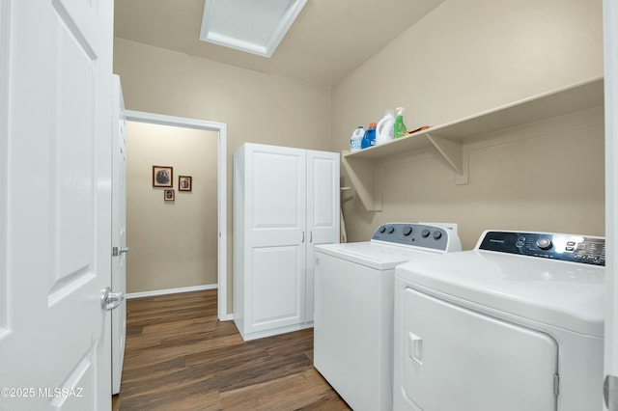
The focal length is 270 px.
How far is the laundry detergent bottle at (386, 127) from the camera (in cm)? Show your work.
Endpoints: (387, 110), (384, 143)
True size ~ 25.3 cm
Apparent size = sqrt((387 - 384)**2 + (143 - 110)**2) = 33 px
Distance from the camera = focal length * true size / apparent size = 270 * 25.3 / 33 = 207.0 cm
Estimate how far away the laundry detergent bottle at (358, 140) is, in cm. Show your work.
Endpoints: (359, 125), (353, 151)
True size ~ 22.7 cm
Apparent size = sqrt((359 - 353)**2 + (151 - 125)**2) = 27 px
Distance from the camera = focal length * true size / apparent size = 270 * 22.7 / 27 = 227.0 cm
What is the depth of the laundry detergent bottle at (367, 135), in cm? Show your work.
Endpoints: (370, 123), (368, 147)
True size ~ 20.1 cm
Apparent size = sqrt((370 - 368)**2 + (147 - 123)**2) = 24 px
Distance from the camera = focal length * true size / apparent size = 270 * 20.1 / 24 = 226.1 cm
